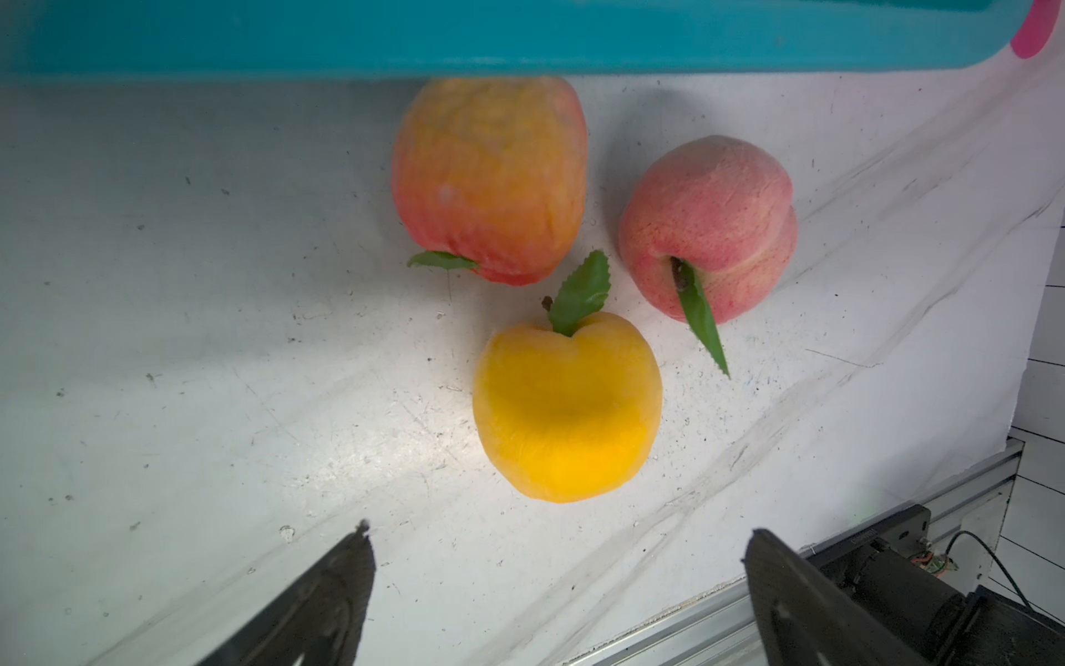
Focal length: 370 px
**A crop window starts centred on the image; to move it farther from the turquoise basket at pixel 774,38, should it slide left or right? Format: JSON**
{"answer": "left"}

**Is the reddish peach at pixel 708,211 neither right of the centre nor in the exact middle of the photo? Format: JSON**
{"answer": "no"}

**After mirroring the image top-to-bottom, is the turquoise basket at pixel 774,38 on the left or right side? Format: JSON**
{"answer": "right"}

